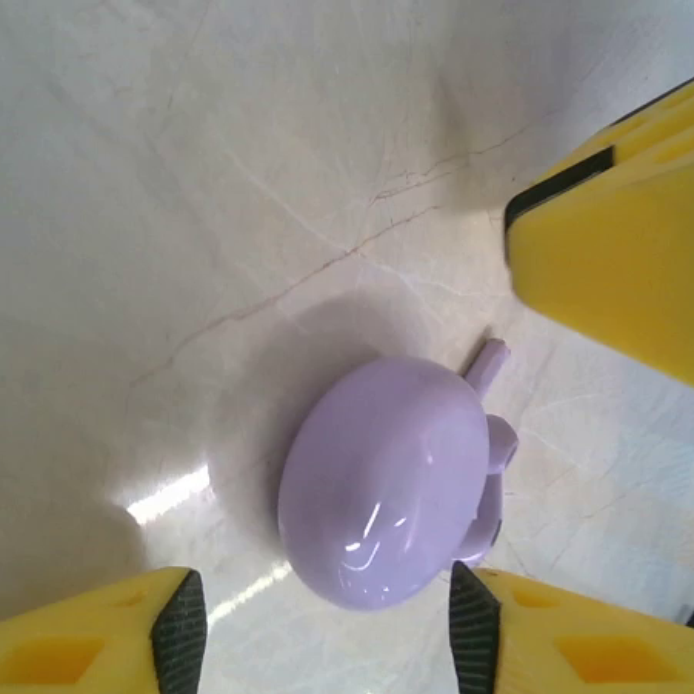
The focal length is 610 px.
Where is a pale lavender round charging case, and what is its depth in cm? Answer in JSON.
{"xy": [391, 491], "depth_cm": 9.8}
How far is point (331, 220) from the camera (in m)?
0.105
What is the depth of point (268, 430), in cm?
10.7
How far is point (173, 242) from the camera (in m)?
0.085
